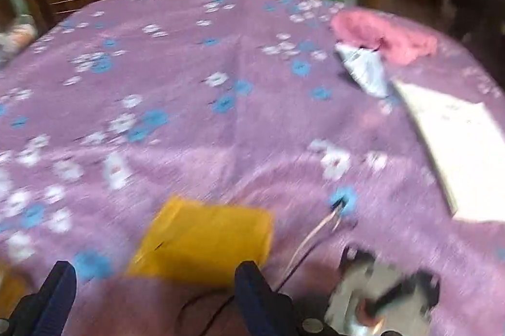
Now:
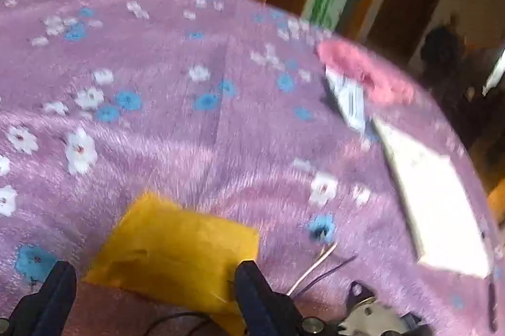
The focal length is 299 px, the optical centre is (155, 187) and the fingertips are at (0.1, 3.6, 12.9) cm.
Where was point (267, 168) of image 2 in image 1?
[278, 155]
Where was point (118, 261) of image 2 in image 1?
[152, 256]
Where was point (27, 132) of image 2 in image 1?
[72, 163]
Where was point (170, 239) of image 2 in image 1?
[194, 233]
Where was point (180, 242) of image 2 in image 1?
[202, 234]
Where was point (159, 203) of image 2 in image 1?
[183, 203]
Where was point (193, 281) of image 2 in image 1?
[217, 266]
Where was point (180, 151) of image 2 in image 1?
[198, 155]
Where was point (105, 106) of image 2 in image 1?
[136, 127]
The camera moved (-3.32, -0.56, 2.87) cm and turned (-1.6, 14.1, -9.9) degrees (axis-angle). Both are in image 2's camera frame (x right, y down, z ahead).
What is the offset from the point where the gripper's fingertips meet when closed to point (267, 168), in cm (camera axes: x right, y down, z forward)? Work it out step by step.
Same point in image 1: (278, 155)
Lens distortion: small
Corrected for the turn = (278, 155) rotated by (1.6, -14.1, 9.9) degrees = (203, 163)
Shift in x = 203 - 267 = -64 px
Pixels from centre = 203 - 155 = 48 px
Depth = (focal length * move right - pixels from centre * move ahead) / shift = (299 * (-3.32) - 48 * 2.87) / (-64) = (-992.68 - 137.76) / (-64) = -1130.44 / (-64) = 17.7 cm
Right of the camera: about 7.0 cm
Down from the camera: about -1.2 cm
Offset = (right, down, depth) - fingertips = (7.0, -1.2, 17.7) - (0.1, 3.6, 12.9) = (6.9, -4.8, 4.8) cm
If I closed now, would that point be between the fingertips? no
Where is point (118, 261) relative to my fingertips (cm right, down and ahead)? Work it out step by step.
Same point in image 1: (152, 256)
Lens distortion: small
Corrected for the turn = (152, 256) rotated by (1.6, -14.1, 9.9) degrees = (66, 242)
Shift in x = 66 - 118 = -52 px
Pixels from centre = 66 - 155 = -89 px
Depth = (focal length * move right - pixels from centre * move ahead) / shift = (299 * (-3.32) - (-89) * 2.87) / (-52) = (-992.68 - (-255.43)) / (-52) = -737.25 / (-52) = 14.2 cm
Right of the camera = (x - centre x) * depth / focal length = (118 - 155) * 14.2 / 299 = -1.8 cm
Down from the camera = (y - centre y) * depth / focal length = (261 - 187) * 14.2 / 299 = 3.5 cm
Offset = (right, down, depth) - fingertips = (-1.8, 3.5, 14.2) - (0.1, 3.6, 12.9) = (-1.9, -0.1, 1.3) cm
If I closed now, would that point be between the fingertips? maybe
